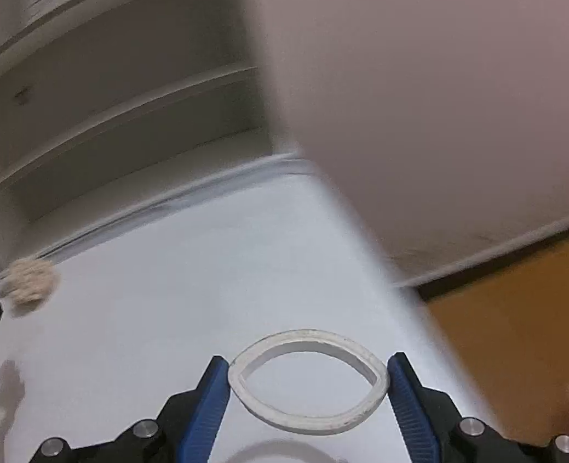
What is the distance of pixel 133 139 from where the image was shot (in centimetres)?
50.8

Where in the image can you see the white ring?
(308,380)

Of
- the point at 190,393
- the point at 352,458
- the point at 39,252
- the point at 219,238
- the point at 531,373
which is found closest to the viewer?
the point at 190,393

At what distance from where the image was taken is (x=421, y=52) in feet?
1.844

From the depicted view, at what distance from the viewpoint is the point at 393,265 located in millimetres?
872

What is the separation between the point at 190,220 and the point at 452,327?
2.788ft

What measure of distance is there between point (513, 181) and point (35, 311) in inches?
43.11

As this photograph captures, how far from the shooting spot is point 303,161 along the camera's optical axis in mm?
407

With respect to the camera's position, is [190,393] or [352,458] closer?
[190,393]

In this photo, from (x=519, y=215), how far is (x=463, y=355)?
0.495 meters

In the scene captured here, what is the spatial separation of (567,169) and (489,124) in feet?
1.588

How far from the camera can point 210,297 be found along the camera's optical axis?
0.251m

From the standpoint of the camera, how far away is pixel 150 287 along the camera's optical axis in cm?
27.7

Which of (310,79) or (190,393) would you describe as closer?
(190,393)

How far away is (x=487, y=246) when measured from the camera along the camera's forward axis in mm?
933

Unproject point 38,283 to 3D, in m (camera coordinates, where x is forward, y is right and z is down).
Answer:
(0.295, -0.273, 0.045)

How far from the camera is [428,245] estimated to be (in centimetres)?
86.1

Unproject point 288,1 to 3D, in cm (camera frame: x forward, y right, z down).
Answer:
(46.8, -0.2, -38.8)
